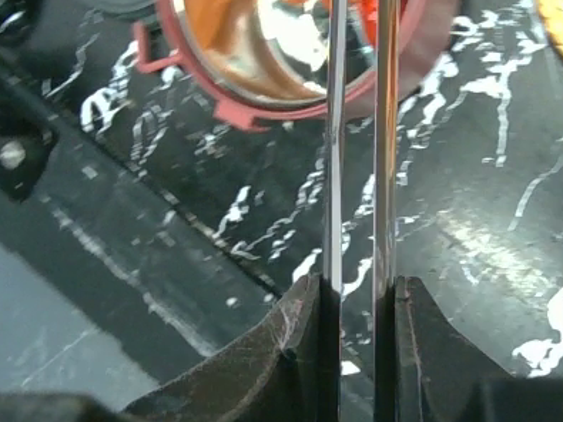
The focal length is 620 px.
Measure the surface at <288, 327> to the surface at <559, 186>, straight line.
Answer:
28.0 cm.
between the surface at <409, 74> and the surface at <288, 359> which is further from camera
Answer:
The surface at <409, 74>.
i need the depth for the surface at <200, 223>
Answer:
45.6 cm.
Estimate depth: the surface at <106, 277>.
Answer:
50.2 cm.
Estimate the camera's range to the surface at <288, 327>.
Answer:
10.7 cm.
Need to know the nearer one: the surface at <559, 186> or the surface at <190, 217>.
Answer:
The surface at <559, 186>.
